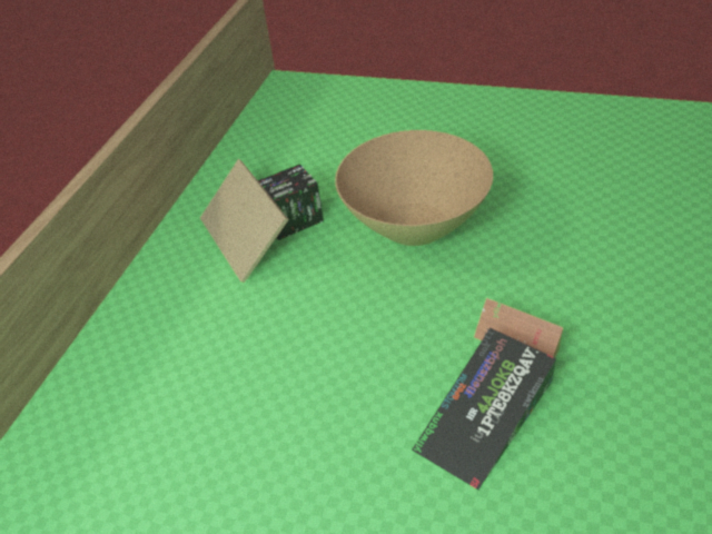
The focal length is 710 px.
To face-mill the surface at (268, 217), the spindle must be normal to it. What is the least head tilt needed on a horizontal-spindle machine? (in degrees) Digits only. 47
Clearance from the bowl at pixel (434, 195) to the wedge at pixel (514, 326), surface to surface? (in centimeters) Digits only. 11.4
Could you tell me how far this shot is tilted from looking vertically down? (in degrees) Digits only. 46
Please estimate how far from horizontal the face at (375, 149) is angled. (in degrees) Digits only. 66
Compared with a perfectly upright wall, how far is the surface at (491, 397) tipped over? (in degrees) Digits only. 76
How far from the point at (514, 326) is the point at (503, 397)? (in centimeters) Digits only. 10.8
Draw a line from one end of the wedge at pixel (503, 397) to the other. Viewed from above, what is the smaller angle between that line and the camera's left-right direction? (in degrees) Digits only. 53
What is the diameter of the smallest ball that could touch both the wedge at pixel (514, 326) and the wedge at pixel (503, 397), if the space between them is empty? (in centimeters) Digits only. 0.9
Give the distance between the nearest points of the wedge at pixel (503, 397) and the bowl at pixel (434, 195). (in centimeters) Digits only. 15.7
